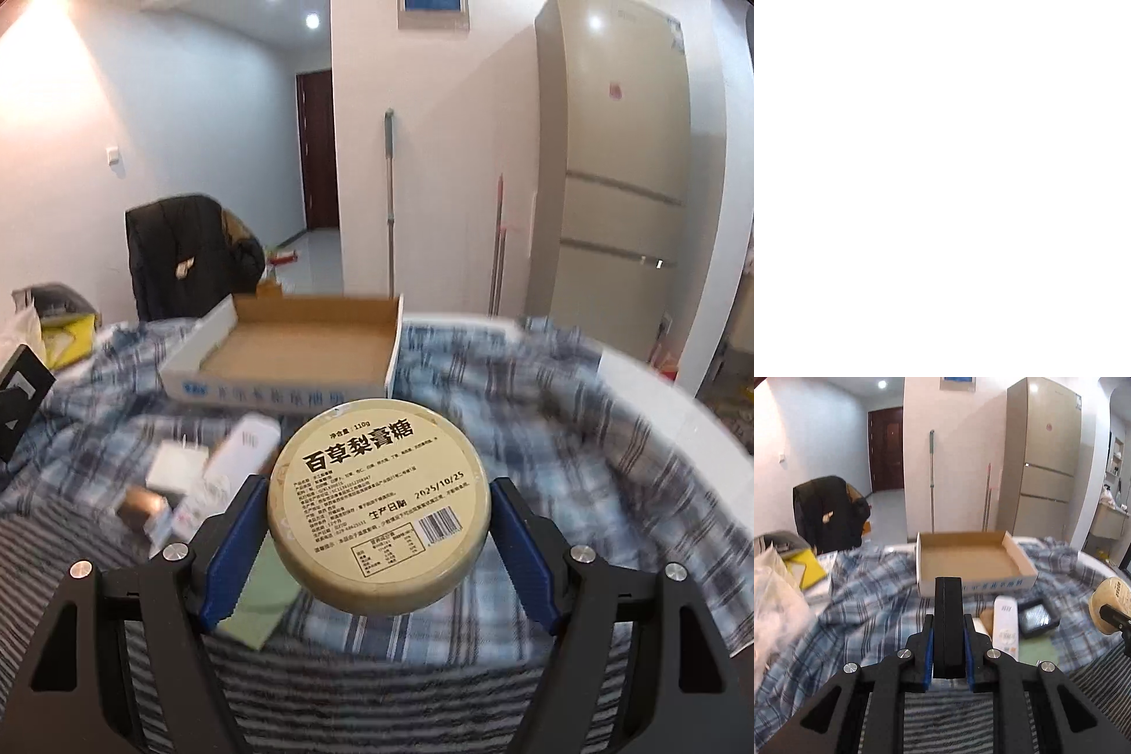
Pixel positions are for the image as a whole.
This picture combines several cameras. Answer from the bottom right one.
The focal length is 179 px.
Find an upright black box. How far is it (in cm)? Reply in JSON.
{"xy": [948, 624], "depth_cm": 10.9}
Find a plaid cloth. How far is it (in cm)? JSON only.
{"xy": [878, 598], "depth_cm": 31.0}
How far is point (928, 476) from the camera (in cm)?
148.8
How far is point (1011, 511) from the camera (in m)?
1.414
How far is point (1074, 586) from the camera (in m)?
0.371
